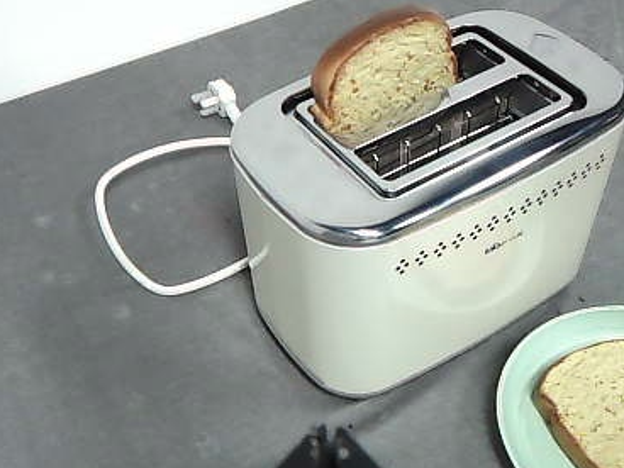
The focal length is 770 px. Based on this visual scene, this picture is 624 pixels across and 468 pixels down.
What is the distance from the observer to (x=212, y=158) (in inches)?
29.69

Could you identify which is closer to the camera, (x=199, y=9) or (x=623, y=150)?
(x=623, y=150)

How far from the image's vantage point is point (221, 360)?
583 mm

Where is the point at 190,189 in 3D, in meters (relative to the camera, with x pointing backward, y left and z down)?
(-0.724, 0.113, -0.041)

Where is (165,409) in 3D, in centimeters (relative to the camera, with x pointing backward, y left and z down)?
(-55.6, 10.7, 12.8)

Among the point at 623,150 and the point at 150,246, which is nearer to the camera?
the point at 150,246

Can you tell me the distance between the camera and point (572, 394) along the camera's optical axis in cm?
51.7

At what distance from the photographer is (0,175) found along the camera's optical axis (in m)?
0.752

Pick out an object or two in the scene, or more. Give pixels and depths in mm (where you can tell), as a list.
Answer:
- toaster (434, 229): 438 mm
- white power cord (117, 250)

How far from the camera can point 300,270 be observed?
46.0 cm

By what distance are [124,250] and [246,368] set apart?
17.3 cm

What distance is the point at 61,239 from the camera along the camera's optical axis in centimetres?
68.7

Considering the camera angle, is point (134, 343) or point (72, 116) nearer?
point (134, 343)

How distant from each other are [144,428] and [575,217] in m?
0.336

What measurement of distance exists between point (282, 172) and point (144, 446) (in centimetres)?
22.4

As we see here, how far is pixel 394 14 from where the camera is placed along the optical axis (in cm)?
48.9

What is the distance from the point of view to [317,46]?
885mm

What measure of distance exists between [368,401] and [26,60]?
53.2cm
